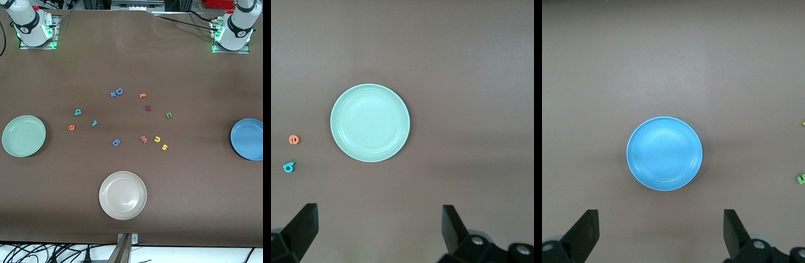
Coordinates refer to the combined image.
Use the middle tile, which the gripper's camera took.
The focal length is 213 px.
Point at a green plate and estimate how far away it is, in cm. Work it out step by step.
Position in the image: (370, 122)
Opposite edges: (330, 122), (410, 122)
Span in pixels = 410 - 330 = 80 px
Physical span ~ 20.0 cm
Distance = focal length * physical span / span in pixels = 213 * 20.0 / 80 = 53.2 cm
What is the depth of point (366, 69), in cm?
52.7
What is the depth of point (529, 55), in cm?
51.5
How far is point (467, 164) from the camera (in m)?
0.57
